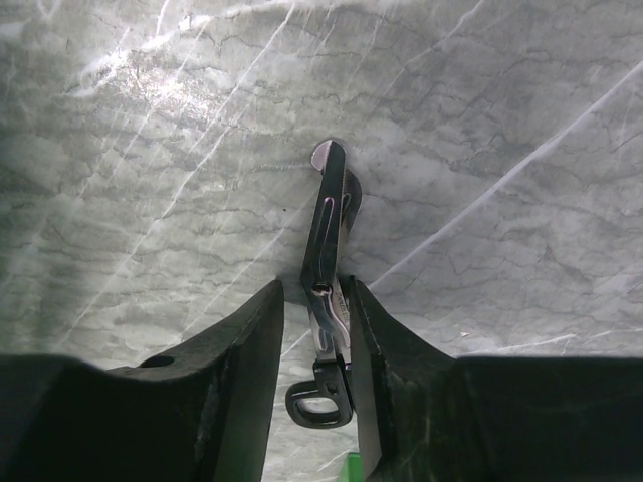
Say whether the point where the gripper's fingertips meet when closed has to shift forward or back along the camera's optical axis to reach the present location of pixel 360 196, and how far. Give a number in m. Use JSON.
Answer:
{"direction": "back", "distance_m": 0.021}

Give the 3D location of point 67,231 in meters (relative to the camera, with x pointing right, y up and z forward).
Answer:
(-0.091, 0.003, 0.136)

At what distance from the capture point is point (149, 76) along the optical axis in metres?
0.107

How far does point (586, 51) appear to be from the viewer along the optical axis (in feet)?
0.341

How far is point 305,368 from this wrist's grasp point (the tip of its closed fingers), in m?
0.049

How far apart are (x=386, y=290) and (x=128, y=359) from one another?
0.119 meters

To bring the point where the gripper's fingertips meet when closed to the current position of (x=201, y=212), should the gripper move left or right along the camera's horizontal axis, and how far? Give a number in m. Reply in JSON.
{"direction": "left", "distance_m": 0.037}

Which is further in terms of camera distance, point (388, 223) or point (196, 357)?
point (388, 223)

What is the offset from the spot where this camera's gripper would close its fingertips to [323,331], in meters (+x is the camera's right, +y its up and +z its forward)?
(0.003, -0.019, 0.008)

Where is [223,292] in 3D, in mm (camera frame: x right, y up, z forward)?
(-41, -21, 152)

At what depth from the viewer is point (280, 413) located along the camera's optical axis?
7.78 inches

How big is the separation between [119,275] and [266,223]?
2.44 inches

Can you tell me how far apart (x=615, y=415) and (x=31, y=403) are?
4.6cm

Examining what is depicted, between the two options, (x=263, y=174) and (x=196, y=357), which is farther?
(x=263, y=174)

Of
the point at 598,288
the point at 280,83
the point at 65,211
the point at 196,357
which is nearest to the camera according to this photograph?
the point at 196,357

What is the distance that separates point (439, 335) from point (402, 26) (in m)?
0.119

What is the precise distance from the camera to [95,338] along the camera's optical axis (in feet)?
0.546

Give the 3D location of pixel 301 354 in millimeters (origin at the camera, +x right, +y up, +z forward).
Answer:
(-12, -51, 172)

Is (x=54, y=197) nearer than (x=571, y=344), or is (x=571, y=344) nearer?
(x=54, y=197)

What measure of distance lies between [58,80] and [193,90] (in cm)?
3.7

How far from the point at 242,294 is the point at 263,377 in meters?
0.052

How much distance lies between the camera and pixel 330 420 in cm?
19.4

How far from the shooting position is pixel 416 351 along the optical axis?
0.080 meters

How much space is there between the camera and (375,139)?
0.118 meters

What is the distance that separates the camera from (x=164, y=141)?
118 mm

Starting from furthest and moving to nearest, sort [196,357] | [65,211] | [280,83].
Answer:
[65,211] → [280,83] → [196,357]

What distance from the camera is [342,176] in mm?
120
